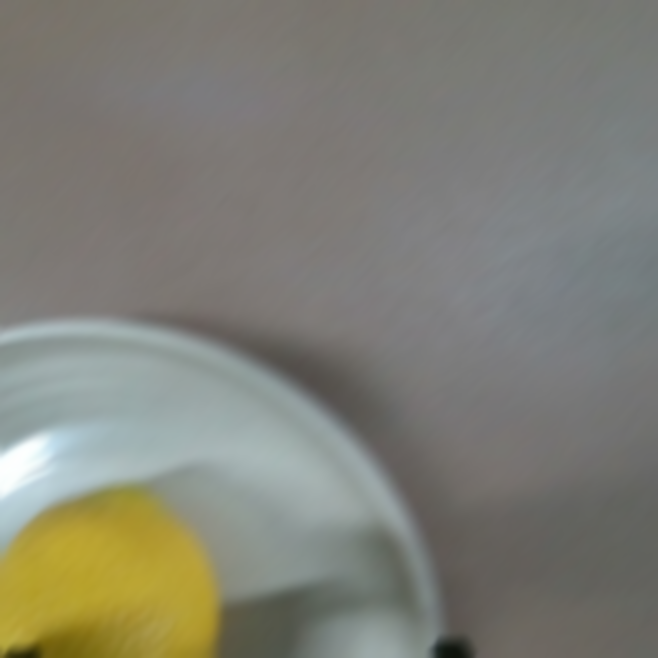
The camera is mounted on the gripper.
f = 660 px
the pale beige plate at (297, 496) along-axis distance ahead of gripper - 1.3 in
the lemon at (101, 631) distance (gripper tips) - 1.3 in
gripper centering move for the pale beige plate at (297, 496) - 0.6 in to the right, 1.2 in up
